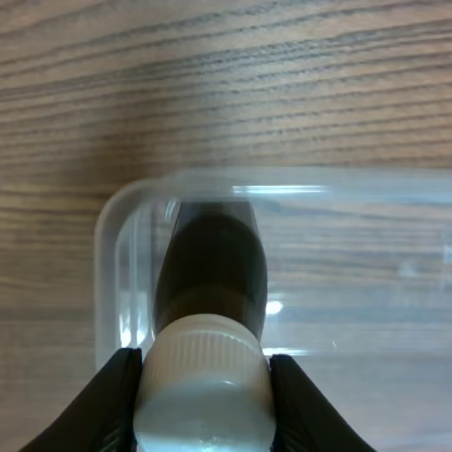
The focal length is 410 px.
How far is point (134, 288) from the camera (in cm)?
23.5
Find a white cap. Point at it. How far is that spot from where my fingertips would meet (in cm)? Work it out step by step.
Where the fingertips would meet: pixel (196, 371), depth ≈ 9.5 cm
White cap: pixel (204, 402), depth ≈ 7.5 cm
Ahead = object depth - fingertip depth = 7.5 - 9.5 = -2.0 cm
Right of the fingertips ≈ 0.2 cm
Down from the fingertips ≈ -0.1 cm
Total distance = √(ahead² + right² + down²) = √((-2.0)² + 0.2² + (-0.1)²) = 2.0 cm
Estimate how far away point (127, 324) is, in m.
0.241
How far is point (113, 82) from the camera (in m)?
0.204
